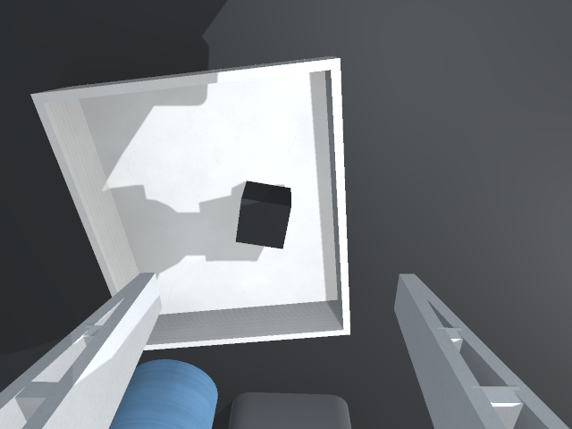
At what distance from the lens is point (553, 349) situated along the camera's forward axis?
11.92 inches

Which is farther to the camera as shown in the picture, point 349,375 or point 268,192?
point 349,375

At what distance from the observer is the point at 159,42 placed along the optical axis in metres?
0.201

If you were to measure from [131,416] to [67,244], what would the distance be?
13.7 centimetres

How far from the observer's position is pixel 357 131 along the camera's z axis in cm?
22.3

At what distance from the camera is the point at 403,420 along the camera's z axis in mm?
345

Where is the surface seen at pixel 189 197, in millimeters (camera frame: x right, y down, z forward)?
(-66, -11, 240)

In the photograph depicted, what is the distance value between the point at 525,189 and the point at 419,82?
0.107 metres

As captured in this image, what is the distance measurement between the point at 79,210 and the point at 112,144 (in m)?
0.047

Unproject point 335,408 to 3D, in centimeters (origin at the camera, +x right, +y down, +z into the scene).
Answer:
(4.5, 17.5, 31.7)

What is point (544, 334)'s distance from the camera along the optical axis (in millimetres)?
296

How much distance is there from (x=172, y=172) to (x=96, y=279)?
114 millimetres

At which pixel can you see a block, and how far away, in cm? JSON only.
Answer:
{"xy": [264, 214], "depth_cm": 21.2}

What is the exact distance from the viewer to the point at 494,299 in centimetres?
28.0

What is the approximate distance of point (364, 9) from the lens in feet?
0.635

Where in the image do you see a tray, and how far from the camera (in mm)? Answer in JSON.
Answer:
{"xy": [189, 189], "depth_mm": 237}

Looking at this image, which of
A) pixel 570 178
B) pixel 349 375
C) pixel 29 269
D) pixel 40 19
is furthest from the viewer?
pixel 349 375

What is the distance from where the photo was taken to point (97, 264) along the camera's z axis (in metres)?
0.267

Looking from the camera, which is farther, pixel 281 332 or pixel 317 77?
pixel 281 332
